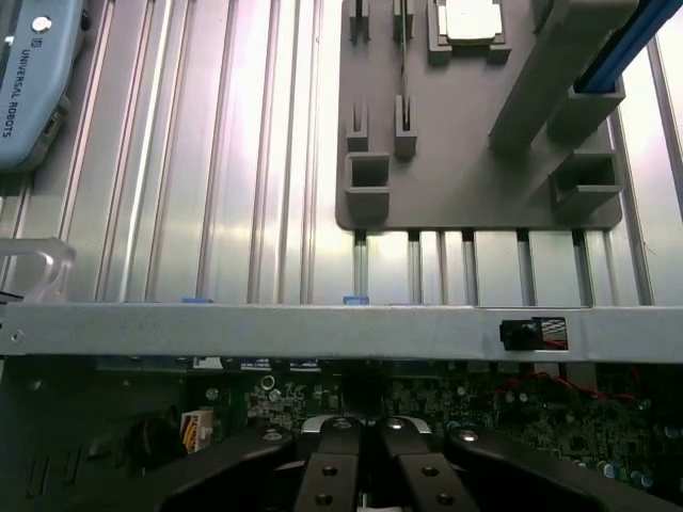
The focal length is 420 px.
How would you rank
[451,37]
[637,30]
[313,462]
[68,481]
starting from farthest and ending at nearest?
[451,37] > [637,30] > [68,481] > [313,462]

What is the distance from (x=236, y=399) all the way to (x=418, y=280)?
5.92 inches

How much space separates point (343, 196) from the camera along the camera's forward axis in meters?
0.321

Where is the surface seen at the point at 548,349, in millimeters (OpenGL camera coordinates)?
(62, -27, -125)

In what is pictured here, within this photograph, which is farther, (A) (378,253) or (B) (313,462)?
(A) (378,253)

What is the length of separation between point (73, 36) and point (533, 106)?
0.374 meters

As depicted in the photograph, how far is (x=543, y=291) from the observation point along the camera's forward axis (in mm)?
296

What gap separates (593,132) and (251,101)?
275 millimetres

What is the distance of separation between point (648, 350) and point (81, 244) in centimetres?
36.1

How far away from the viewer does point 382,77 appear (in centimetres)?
34.4

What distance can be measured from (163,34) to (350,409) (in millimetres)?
362

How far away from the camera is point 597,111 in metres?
0.296

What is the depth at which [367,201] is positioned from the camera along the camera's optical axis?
290 millimetres

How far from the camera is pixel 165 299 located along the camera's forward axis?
0.311 meters

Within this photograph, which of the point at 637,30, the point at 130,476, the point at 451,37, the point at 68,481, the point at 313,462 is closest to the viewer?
the point at 313,462

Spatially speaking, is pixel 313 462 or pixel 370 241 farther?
pixel 370 241

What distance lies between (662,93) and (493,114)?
0.138 metres

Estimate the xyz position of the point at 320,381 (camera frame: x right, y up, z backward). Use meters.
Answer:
(-0.013, -0.078, -0.272)

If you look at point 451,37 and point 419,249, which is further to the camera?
point 451,37

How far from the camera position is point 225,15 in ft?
1.249

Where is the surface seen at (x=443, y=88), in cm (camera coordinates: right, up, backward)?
(8.3, 14.0, -33.9)

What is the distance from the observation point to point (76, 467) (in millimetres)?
175

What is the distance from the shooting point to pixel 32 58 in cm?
34.3
